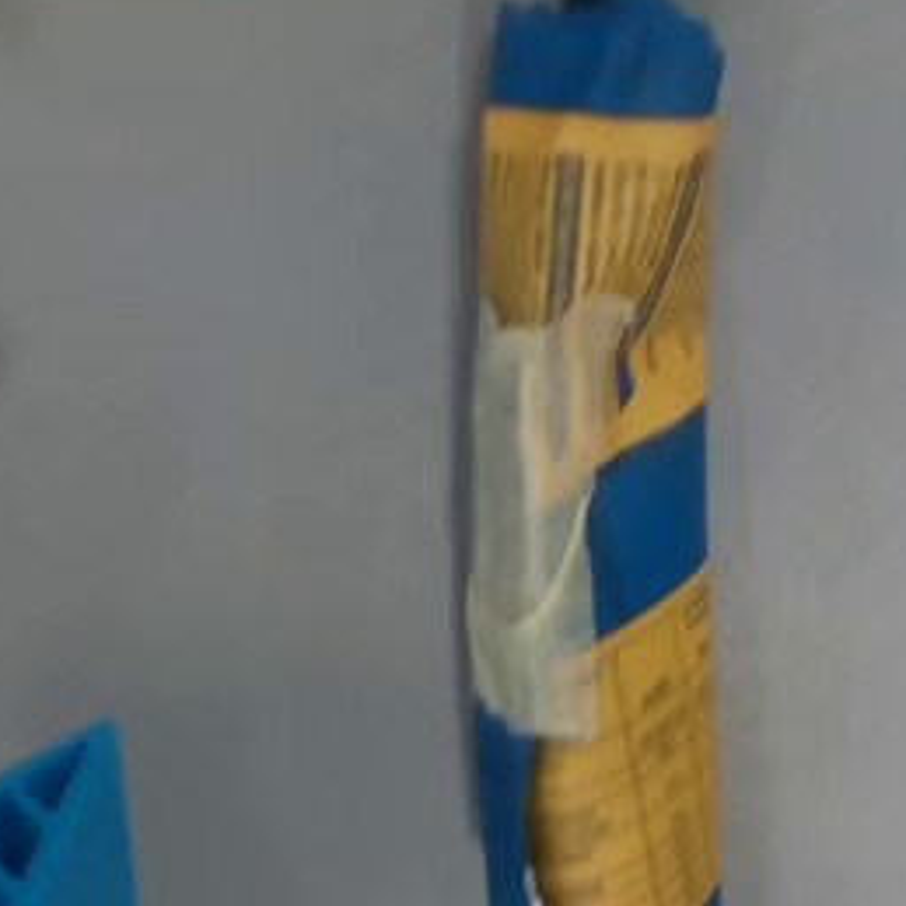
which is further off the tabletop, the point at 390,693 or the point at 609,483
the point at 609,483

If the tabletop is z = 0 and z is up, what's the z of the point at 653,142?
3.7 centimeters

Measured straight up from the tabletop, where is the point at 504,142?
2.5 centimeters

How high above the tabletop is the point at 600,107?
3.7 centimeters

